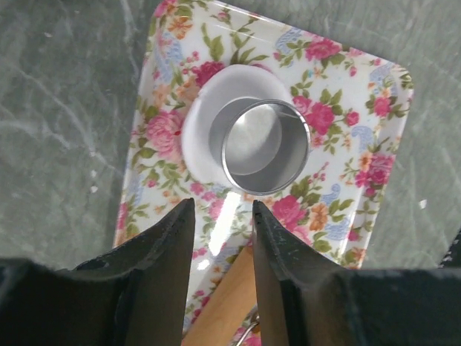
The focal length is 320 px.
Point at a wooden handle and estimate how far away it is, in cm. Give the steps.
Position in the image: (217, 325)
Edges: (213, 294), (246, 316)
Size in pixels = sqrt((246 - 213)^2 + (316 - 294)^2) = 40 px
Physical size: about 3.0 cm
Distance from the camera = focal length * physical size / size in pixels = 320 * 3.0 / 40 = 24.0 cm
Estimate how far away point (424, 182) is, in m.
0.32
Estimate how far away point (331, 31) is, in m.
0.25
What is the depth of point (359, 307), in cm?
3.2
